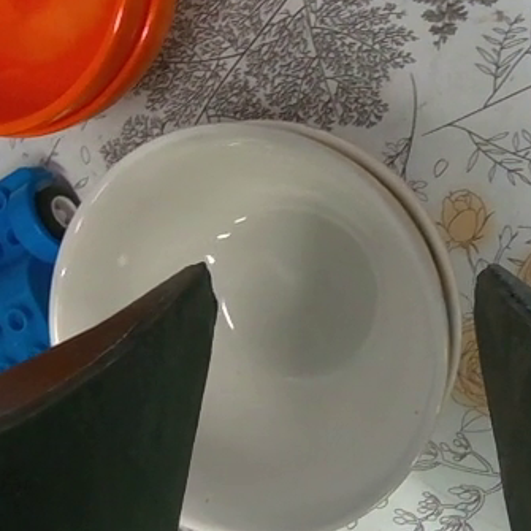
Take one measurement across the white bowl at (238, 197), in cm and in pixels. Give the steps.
Actual size ~ 11.2 cm
Opposite edges: (139, 148), (386, 493)
Size in pixels = sqrt((386 - 139)**2 + (493 - 148)**2) = 424 px
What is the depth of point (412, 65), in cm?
25.0
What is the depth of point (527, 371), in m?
0.10
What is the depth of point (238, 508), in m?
0.19
